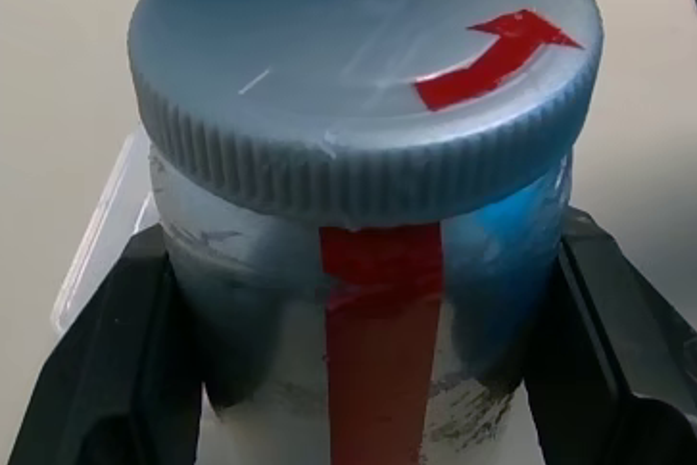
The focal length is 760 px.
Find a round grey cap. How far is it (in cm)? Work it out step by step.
Location: (352, 70)
Opposite edges: (131, 68), (596, 68)
Apparent size = 596 - 131 = 465 px
Physical size ≈ 4.9 cm
Depth = focal length × physical size / apparent size = 760 × 4.9 / 465 = 8.0 cm
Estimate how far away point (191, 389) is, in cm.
10.5
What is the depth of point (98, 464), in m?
0.079
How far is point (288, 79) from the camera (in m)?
0.076
